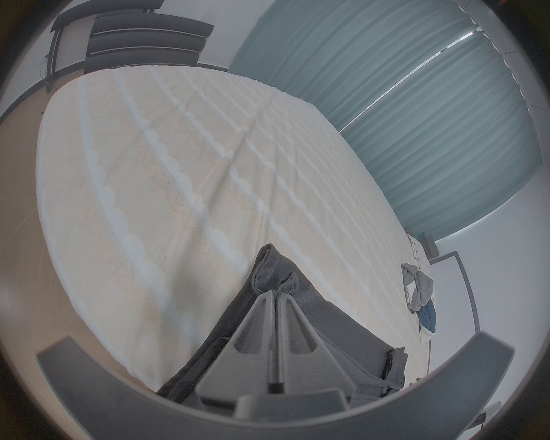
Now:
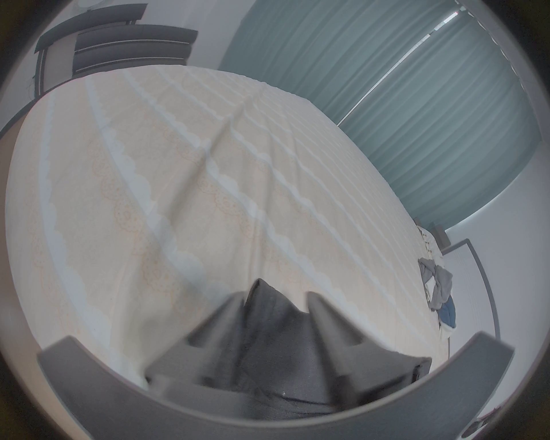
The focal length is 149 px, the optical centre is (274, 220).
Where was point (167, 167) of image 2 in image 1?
[202, 169]
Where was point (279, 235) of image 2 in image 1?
[277, 225]
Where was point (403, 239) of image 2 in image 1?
[388, 244]
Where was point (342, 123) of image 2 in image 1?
[345, 130]
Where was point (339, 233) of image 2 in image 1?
[323, 229]
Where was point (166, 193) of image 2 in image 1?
[203, 189]
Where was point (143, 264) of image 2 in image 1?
[190, 234]
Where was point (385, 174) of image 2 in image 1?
[381, 182]
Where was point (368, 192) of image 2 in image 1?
[358, 198]
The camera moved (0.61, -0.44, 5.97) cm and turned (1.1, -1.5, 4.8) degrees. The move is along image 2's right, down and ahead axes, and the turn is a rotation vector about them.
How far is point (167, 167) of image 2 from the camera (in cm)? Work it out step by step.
Same point in image 1: (202, 169)
Lens distortion: too large to triangulate
Estimated depth ≈ 11.0 cm
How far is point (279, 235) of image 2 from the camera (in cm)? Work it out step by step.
Same point in image 1: (277, 225)
Lens distortion: small
With the camera's turn undone = (277, 225) rotated by (-1.1, 1.5, -4.8) degrees = (281, 227)
Shift in y = 227 - 235 = -8 px, too small to triangulate
Estimated depth ≈ 14.3 cm
